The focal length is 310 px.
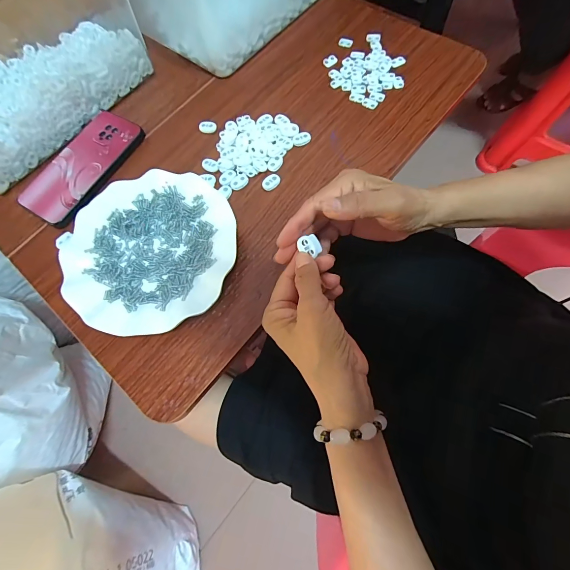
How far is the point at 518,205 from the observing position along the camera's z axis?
30.6 cm

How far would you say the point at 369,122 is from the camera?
38.8 cm

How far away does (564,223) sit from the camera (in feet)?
1.050

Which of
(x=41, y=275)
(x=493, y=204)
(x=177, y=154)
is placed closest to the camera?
(x=493, y=204)

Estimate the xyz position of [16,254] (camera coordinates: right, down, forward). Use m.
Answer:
(-0.319, -0.037, 0.374)

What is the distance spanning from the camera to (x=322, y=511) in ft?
1.151

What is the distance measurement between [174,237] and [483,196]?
0.316m

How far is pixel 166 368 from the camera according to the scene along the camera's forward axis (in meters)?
0.308

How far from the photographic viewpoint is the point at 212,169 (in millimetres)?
380

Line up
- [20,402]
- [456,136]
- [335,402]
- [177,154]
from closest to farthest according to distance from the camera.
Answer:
[335,402], [177,154], [20,402], [456,136]

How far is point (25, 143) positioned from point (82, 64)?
0.134 metres

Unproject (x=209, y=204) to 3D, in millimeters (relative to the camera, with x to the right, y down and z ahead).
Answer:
(-84, -90, 347)

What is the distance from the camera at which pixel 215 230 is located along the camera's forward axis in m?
0.339

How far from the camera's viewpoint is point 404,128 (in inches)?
14.89

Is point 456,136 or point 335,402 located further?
point 456,136

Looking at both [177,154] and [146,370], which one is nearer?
[146,370]

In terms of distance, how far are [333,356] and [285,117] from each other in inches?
12.22

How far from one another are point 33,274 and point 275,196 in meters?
0.295

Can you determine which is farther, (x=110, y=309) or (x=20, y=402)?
(x=20, y=402)

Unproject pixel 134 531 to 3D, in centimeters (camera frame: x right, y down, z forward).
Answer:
(-27.9, 45.6, 58.1)

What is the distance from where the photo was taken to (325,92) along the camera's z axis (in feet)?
1.347

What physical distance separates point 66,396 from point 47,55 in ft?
1.885

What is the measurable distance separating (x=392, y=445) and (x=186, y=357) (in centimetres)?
30.4
